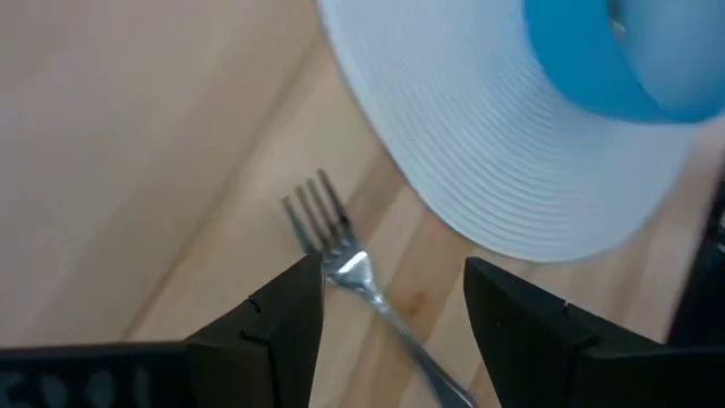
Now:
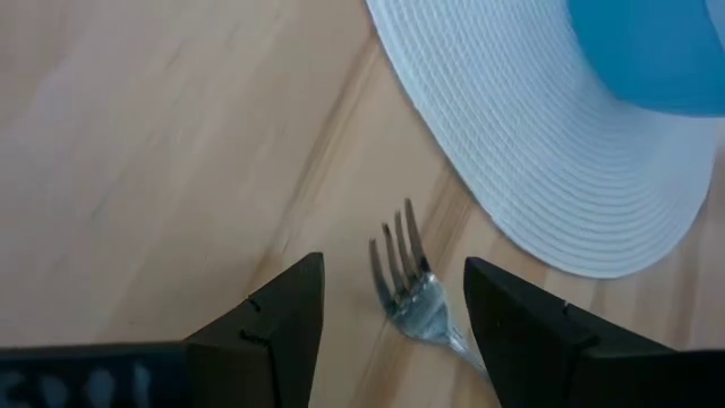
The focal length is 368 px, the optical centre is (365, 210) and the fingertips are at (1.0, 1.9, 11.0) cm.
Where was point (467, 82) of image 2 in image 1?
[411, 77]
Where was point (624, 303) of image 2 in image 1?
[554, 285]
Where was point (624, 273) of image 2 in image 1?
[557, 259]
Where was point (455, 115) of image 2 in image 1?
[395, 104]
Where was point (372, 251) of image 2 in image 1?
[287, 207]
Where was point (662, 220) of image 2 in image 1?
[606, 217]
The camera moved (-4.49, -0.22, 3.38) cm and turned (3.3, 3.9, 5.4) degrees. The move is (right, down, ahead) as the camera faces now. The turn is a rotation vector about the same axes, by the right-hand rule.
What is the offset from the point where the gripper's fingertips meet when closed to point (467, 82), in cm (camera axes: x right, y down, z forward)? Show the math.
Match in image 1: (411, 77)
Lens distortion: small
Corrected for the turn = (411, 77) rotated by (-3.3, -3.9, -5.4) degrees = (374, 99)
Parallax in x = 374 − 467 = -93 px
Pixels from centre = 374 − 365 = 9 px
Depth = (focal length × move right − pixels from centre × move ahead) / parallax = (368 × (-4.49) − 9 × 3.38) / (-93) = (-1652.32 − 30.42) / (-93) = -1682.74 / (-93) = 18.1 cm
Right of the camera = (x − centre x) × depth / focal length = (467 − 365) × 18.1 / 368 = 5.0 cm
Down from the camera = (y − centre y) × depth / focal length = (82 − 210) × 18.1 / 368 = -6.3 cm
From the fingertips = (right, down, depth) − fingertips = (5.0, -6.3, 18.1) − (1.0, 1.9, 11.0) = (4.0, -8.2, 7.1) cm
Would closing now pinch that exact spot? no
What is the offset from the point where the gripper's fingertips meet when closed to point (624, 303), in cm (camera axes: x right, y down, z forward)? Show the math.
Match in image 1: (554, 285)
Lens distortion: small
Corrected for the turn = (554, 285) rotated by (-3.3, -3.9, -5.4) degrees = (532, 288)
Parallax in x = 532 − 624 = -92 px
Pixels from centre = 532 − 365 = 167 px
Depth = (focal length × move right − pixels from centre × move ahead) / parallax = (368 × (-4.49) − 167 × 3.38) / (-92) = (-1652.32 − 564.46) / (-92) = -2216.78 / (-92) = 24.1 cm
Right of the camera ≈ 17.2 cm
Down from the camera ≈ 6.1 cm
From the fingertips = (right, down, depth) − fingertips = (17.2, 6.1, 24.1) − (1.0, 1.9, 11.0) = (16.2, 4.2, 13.1) cm
Would closing now pinch that exact spot? no
